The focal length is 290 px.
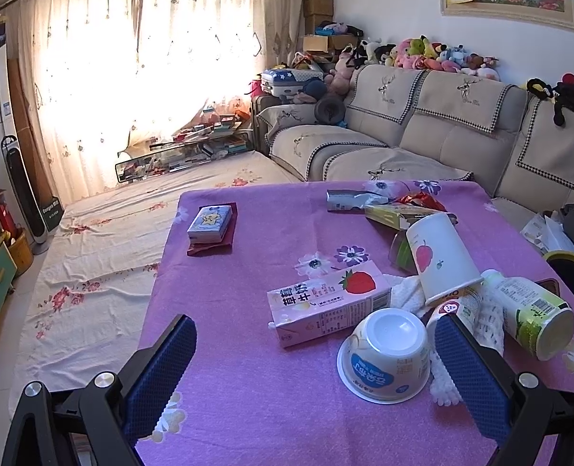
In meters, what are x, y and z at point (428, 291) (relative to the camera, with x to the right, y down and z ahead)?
(0.139, 0.058, 0.261)

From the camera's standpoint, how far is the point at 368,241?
1.409 feet

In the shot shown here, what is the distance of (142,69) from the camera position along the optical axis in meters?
2.098

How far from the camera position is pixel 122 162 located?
2.249m

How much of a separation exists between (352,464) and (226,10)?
3077mm

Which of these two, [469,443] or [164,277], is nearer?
[469,443]

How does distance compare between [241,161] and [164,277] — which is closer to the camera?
[164,277]

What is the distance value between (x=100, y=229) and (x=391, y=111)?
205.5 centimetres

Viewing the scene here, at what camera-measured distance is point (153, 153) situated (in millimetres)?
2331

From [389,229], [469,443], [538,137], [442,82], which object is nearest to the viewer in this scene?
[469,443]

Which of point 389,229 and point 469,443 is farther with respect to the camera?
point 389,229

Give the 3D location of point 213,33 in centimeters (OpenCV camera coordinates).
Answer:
(-72.4, -185.2, 222.0)

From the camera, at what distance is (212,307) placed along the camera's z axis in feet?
1.094

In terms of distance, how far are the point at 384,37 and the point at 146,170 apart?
2.310 m

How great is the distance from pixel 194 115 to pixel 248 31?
0.993m

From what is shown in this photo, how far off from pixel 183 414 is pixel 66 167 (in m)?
2.858

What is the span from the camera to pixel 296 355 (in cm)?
27.3

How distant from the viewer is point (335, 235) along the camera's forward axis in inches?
17.51

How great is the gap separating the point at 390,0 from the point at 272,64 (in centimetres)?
134.9

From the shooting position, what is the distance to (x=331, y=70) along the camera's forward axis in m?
2.307

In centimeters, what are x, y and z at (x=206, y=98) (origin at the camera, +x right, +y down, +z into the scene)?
(-79.5, -129.0, 254.8)

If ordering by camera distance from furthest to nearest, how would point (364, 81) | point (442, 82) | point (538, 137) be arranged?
point (364, 81) > point (442, 82) > point (538, 137)

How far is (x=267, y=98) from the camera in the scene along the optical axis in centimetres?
227.9
